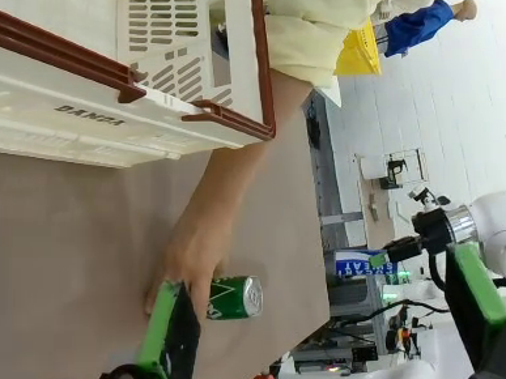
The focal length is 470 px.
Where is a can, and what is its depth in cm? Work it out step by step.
Location: (236, 298)
Edge pixels: (211, 297), (262, 297)
Apparent size = 262 - 211 = 51 px
Real size ≈ 6.2 cm
Depth = focal length × real size / apparent size = 470 × 6.2 / 51 = 57.1 cm
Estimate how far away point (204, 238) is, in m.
0.536
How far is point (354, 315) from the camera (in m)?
2.727
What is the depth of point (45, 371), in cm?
36.7
